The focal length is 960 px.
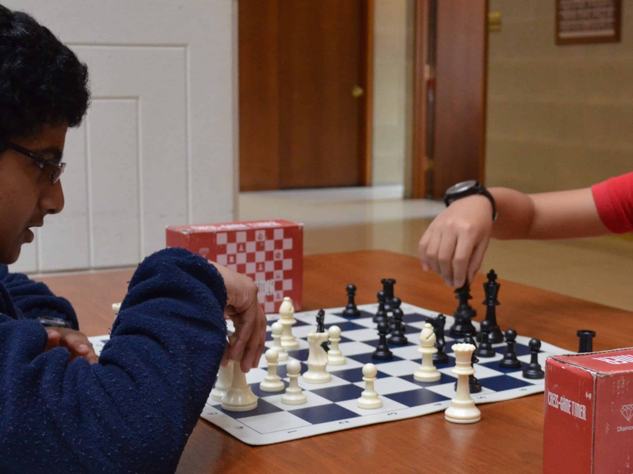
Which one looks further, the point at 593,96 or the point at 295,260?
the point at 593,96

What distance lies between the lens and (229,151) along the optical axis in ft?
9.62

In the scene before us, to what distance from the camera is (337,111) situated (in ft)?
28.2

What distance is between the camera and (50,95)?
944 millimetres

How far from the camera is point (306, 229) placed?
6299 millimetres

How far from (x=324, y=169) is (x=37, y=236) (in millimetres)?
6030

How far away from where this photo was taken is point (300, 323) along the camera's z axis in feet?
5.13

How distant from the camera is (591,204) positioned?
1.88 m

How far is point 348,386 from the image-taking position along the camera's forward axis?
3.96 feet

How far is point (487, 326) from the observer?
56.7 inches

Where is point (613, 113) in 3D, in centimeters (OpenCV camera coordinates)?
(188, -78, 601)

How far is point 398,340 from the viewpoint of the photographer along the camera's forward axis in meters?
1.41

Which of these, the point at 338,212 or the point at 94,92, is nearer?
the point at 94,92

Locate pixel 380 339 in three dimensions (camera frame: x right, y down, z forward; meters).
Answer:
(0.09, 0.15, 1.36)

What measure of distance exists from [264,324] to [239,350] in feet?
0.18

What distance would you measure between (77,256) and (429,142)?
5.34m

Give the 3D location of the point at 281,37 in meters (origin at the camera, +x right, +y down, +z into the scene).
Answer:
(-0.30, -1.70, 8.24)

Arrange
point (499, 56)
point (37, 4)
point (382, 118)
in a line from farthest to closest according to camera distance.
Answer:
point (382, 118) > point (499, 56) > point (37, 4)

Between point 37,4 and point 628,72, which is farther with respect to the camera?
point 628,72

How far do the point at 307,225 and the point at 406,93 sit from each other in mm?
2011

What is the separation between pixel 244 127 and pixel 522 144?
2535 mm

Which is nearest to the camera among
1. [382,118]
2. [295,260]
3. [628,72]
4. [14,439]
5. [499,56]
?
[14,439]

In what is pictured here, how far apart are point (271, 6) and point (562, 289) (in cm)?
460
